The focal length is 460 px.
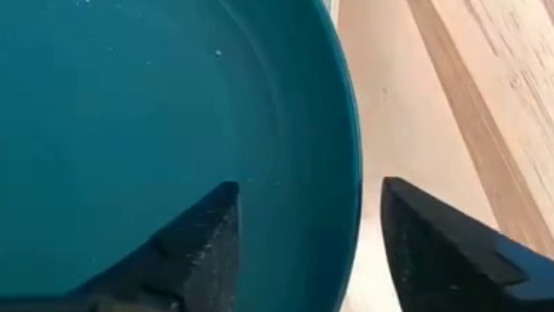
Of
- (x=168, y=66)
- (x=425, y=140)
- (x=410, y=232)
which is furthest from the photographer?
(x=425, y=140)

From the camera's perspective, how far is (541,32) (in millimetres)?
161

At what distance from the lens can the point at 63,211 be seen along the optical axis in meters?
0.168

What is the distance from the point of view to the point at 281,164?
0.144 meters

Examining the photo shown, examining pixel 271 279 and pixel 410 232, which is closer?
pixel 410 232

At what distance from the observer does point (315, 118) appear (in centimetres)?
14.0

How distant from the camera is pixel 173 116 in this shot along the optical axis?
0.150 metres

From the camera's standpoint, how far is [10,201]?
0.175 metres

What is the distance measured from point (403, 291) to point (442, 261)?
0.063ft

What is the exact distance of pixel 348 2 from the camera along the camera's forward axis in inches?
7.00

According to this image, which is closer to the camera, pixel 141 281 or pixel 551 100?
pixel 141 281

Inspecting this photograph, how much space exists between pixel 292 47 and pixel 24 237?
0.123 metres

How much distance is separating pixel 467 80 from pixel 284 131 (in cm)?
7.6

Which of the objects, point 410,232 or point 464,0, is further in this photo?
point 464,0

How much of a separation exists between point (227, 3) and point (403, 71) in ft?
0.240

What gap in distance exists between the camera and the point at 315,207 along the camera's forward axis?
145 mm

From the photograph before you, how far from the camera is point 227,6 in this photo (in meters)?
0.143

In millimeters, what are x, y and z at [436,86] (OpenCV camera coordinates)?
(59, -26, 172)

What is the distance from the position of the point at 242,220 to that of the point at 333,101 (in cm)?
4.7

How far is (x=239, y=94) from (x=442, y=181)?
0.084 metres

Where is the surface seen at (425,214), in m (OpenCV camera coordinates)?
(0.027, 0.011, 0.086)

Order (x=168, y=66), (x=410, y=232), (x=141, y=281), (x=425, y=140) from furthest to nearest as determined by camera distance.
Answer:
(x=425, y=140) > (x=168, y=66) > (x=410, y=232) > (x=141, y=281)

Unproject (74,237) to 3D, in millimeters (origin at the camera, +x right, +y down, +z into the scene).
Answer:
(-73, 29, 168)
